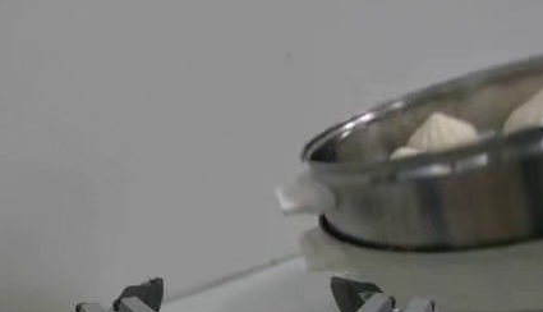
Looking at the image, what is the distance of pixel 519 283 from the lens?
0.292 m

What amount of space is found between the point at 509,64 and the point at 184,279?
56.4 cm

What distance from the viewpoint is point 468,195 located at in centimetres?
28.1

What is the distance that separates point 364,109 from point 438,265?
1.407 feet

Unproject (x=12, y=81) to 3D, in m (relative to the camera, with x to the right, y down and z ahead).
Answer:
(-0.414, -0.120, 0.635)

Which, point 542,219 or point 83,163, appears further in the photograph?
point 83,163

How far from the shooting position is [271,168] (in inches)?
27.82

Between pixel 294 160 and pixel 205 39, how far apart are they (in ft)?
0.793

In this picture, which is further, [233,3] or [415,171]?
[233,3]

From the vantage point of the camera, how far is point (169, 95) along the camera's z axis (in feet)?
2.194

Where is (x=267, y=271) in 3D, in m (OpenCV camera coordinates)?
(-0.008, 0.198, 0.711)

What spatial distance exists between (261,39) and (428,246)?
0.461 m

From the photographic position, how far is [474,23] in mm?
710

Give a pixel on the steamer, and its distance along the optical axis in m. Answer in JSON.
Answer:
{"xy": [479, 165], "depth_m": 0.272}

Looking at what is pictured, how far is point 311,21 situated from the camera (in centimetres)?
68.0

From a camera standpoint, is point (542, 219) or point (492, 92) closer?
point (542, 219)

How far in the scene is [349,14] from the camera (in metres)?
0.685

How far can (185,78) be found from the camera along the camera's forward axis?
66.9cm
